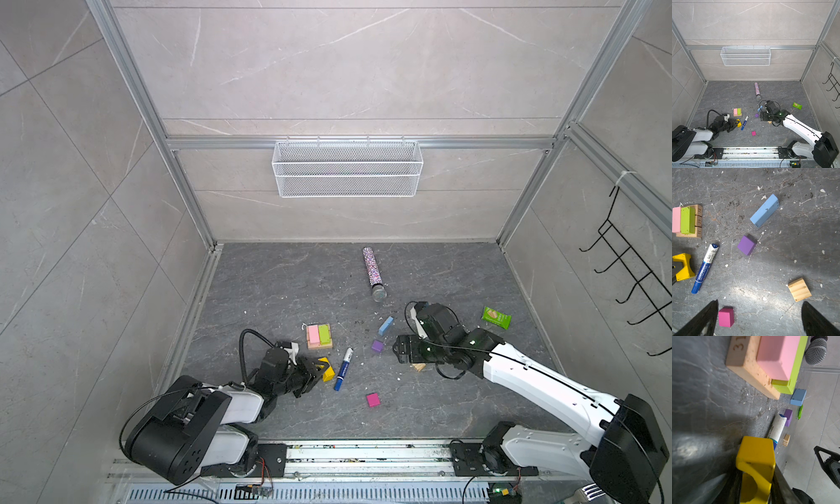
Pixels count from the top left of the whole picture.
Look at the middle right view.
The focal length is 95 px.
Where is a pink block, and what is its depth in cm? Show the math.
Pixel: (676, 219)
Opposite edges: (676, 232), (677, 207)
Size in the image = sqrt((677 - 676)^2 + (232 - 207)^2) = 25 px
Real size: about 6.1 cm
Depth = focal length * real size / size in the image = 95 * 6.1 / 25 = 23.2 cm
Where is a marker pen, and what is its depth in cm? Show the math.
Pixel: (705, 268)
Opposite edges: (693, 293), (715, 243)
Size in the image = sqrt((715 - 693)^2 + (293 - 243)^2) = 55 px
Real size: about 13.2 cm
Depth = focal length * real size / size in the image = 95 * 13.2 / 55 = 22.8 cm
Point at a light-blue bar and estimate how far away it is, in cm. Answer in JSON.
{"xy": [764, 210], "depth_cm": 17.8}
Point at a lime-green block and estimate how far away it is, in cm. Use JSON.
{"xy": [687, 220], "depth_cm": 23.1}
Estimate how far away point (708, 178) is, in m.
0.253
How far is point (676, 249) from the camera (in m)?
0.280
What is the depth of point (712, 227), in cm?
24.5
